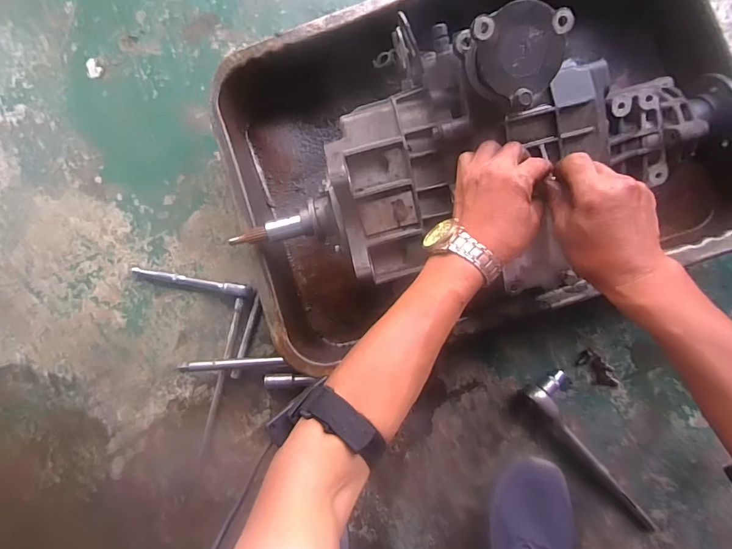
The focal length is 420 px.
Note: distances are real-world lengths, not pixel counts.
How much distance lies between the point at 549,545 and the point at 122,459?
2.018 ft

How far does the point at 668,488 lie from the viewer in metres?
0.571

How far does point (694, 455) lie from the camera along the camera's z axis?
56.0cm

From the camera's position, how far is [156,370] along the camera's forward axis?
0.649 meters

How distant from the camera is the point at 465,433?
1.966ft

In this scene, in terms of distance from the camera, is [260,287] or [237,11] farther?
[237,11]

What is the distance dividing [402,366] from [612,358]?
40.7 cm

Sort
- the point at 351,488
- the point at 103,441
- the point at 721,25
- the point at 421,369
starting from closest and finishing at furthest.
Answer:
the point at 351,488, the point at 421,369, the point at 721,25, the point at 103,441

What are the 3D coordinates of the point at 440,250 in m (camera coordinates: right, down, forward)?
(0.067, -0.021, 0.378)

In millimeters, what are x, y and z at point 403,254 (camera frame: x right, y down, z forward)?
(42, -22, 480)

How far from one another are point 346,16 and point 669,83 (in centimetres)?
38.6

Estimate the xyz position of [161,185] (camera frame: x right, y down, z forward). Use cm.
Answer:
(-32.1, -13.9, 66.6)

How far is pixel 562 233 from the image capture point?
373 millimetres

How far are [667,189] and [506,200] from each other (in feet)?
1.264

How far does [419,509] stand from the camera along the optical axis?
0.601 m

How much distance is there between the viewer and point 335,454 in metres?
0.284

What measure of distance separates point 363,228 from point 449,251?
0.118 meters

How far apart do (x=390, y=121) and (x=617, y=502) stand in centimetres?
57.1

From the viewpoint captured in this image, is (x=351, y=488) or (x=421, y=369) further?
(x=421, y=369)

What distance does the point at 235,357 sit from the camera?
2.044 ft

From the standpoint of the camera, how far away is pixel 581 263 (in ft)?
1.199

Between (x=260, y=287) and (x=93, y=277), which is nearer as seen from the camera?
(x=260, y=287)

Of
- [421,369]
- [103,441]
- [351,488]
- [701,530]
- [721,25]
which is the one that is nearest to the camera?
[351,488]
